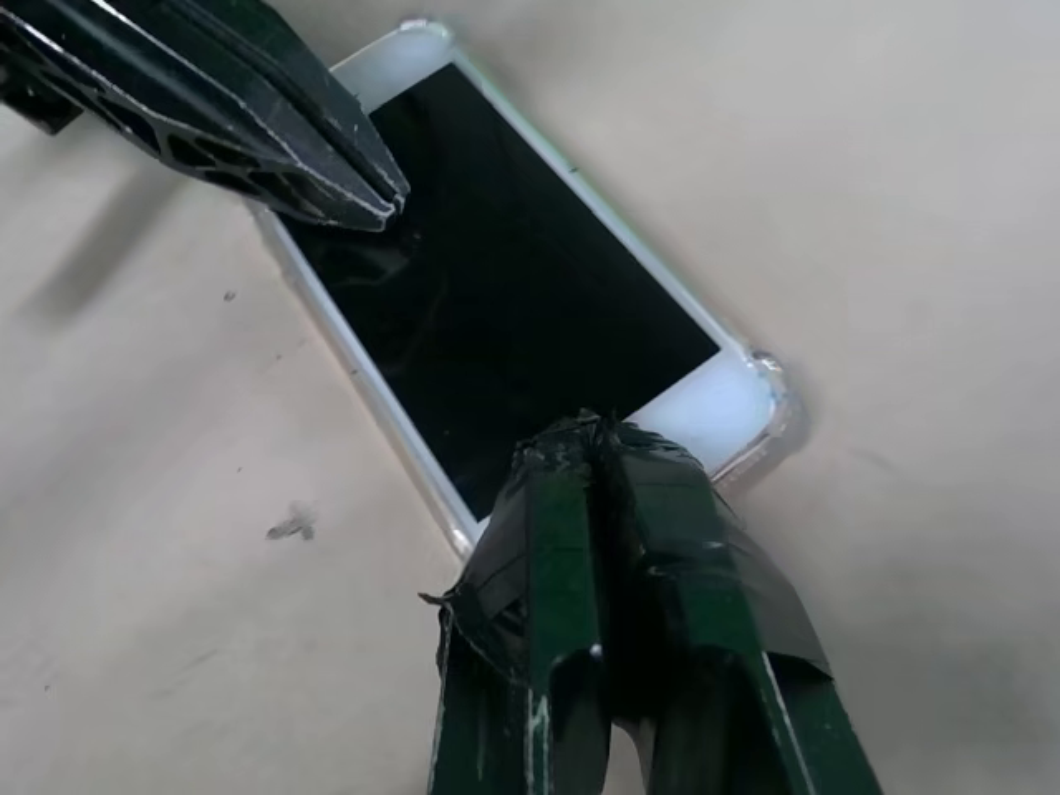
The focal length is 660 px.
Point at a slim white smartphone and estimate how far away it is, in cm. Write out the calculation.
Pixel: (509, 307)
Endpoints: (356, 382), (620, 218)
Size in the image = √((620 − 356)² + (382 − 218)²) = 311 px
Real size ≈ 5.0 cm
Distance from the camera = focal length × real size / size in the image = 660 × 5.0 / 311 = 10.6 cm
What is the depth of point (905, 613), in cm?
8.2
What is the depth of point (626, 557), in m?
0.07
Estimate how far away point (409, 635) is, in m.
0.09
